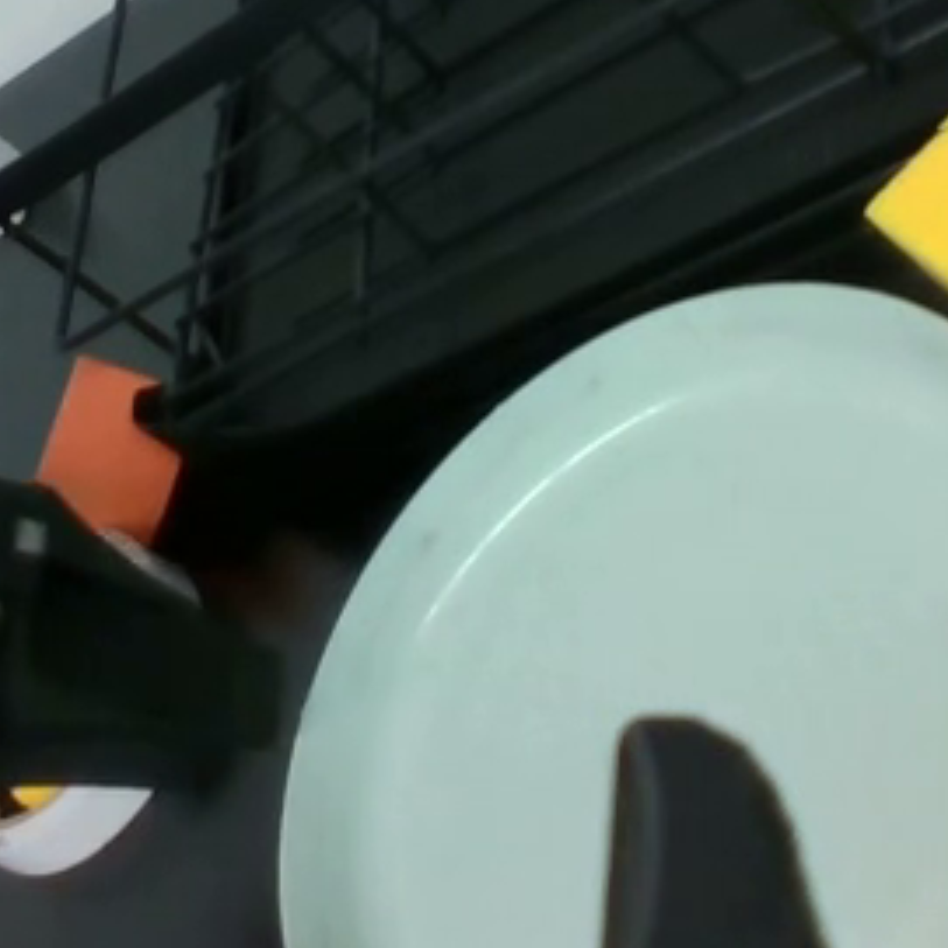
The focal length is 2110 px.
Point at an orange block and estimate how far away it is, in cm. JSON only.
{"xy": [106, 442], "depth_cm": 58.5}
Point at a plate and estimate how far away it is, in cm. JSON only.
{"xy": [701, 638], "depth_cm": 43.6}
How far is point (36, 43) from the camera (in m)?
0.891
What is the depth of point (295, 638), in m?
0.533
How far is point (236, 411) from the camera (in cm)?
57.9
